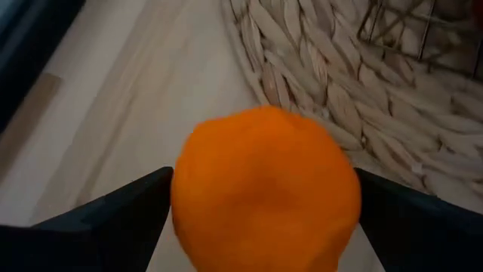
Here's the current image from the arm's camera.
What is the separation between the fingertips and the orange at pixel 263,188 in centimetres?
about 3.7 cm
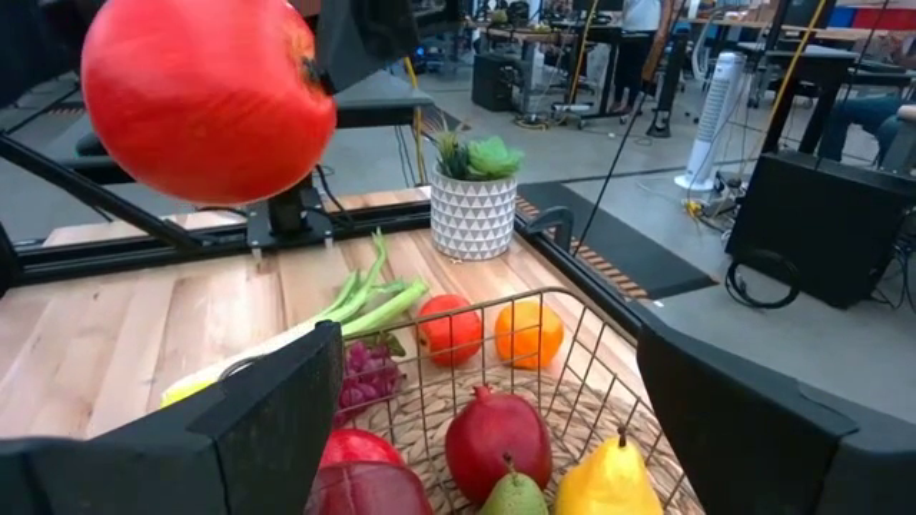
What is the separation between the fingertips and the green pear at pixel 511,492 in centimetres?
about 20.0 cm
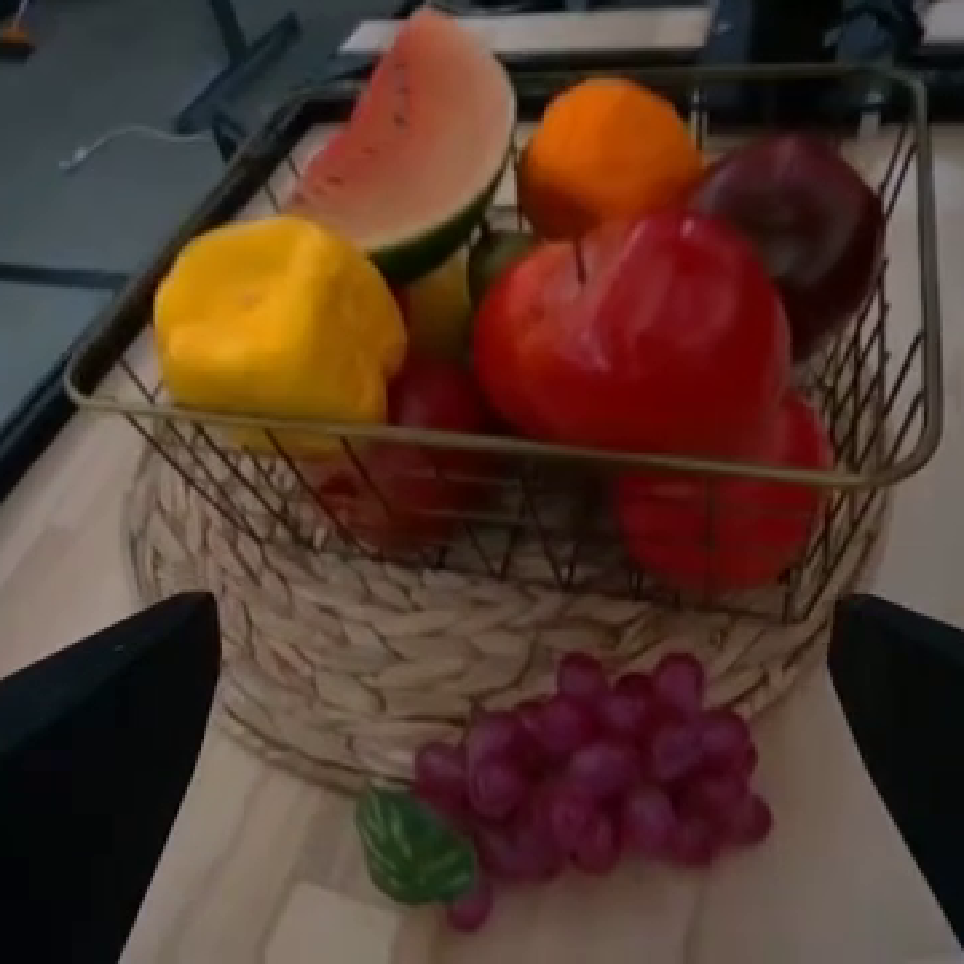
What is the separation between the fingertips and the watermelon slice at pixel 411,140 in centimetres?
about 28.4 cm
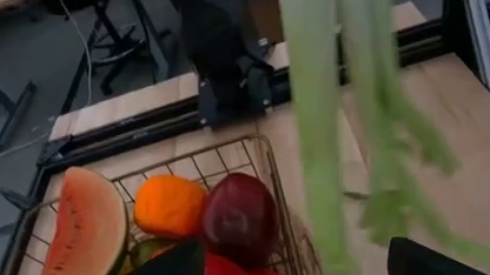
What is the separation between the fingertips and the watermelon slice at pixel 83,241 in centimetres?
about 30.6 cm
